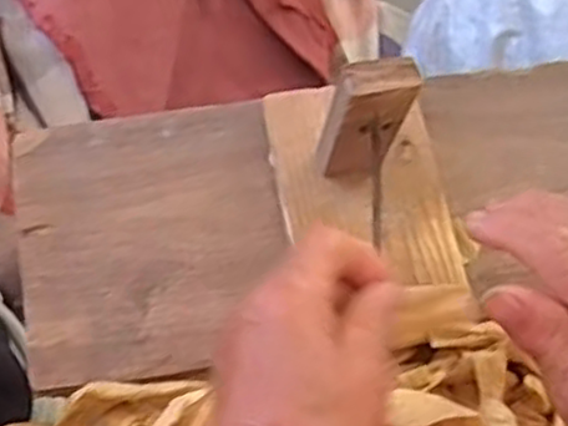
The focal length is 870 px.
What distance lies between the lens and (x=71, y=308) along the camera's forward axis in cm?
45.7

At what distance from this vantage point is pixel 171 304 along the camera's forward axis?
1.524 ft

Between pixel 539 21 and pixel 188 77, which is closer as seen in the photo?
pixel 539 21

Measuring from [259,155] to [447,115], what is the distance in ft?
0.38

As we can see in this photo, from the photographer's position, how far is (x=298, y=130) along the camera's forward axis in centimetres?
49.7

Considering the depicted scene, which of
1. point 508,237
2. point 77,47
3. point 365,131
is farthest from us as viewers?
point 77,47

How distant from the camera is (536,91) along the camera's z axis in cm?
54.2

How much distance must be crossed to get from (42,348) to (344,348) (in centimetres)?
19.2

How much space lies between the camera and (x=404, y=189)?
1.565ft

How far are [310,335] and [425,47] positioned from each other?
0.55m

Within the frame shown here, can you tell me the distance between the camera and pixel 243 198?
49.3 centimetres

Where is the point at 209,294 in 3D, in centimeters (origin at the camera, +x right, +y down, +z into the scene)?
(-4.0, 4.4, 46.7)

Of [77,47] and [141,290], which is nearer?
[141,290]

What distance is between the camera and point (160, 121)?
1.691 ft

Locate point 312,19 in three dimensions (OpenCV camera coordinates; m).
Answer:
(0.029, -0.201, 0.902)

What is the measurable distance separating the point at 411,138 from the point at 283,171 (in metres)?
0.08

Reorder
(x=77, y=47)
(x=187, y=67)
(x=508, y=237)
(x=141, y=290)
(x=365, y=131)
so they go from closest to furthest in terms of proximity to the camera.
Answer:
(x=508, y=237), (x=365, y=131), (x=141, y=290), (x=77, y=47), (x=187, y=67)

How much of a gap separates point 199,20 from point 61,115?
18.3 centimetres

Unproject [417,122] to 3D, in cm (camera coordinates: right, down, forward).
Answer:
(7.7, -5.2, 50.1)

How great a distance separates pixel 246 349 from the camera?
0.32 meters

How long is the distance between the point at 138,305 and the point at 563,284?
0.23 metres

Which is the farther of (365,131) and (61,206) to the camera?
(61,206)

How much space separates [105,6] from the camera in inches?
28.97
